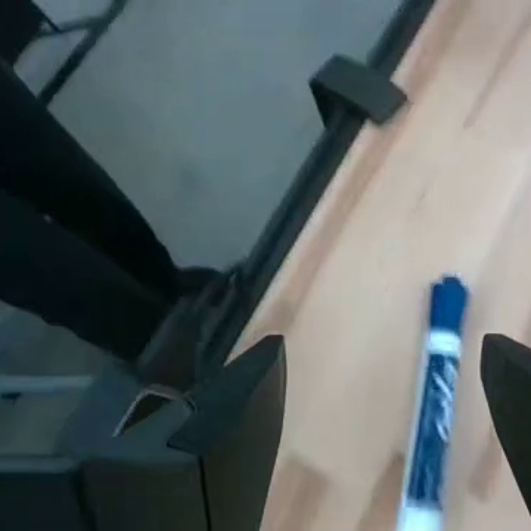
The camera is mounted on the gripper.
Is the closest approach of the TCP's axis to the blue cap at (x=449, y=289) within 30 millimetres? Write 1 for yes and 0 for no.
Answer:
0
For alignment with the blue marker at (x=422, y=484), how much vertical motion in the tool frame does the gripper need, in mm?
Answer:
100 down
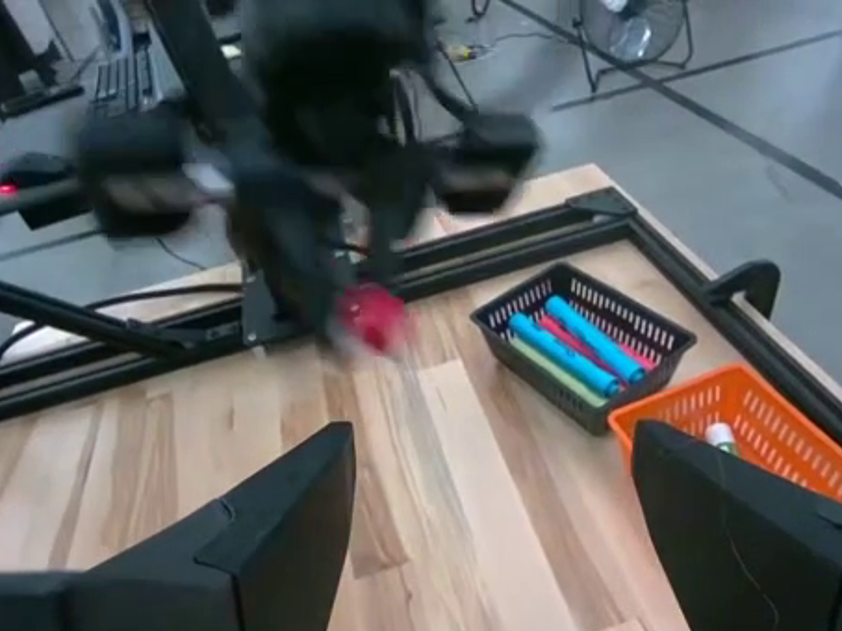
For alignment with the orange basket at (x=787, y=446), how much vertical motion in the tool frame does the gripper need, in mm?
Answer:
156 down
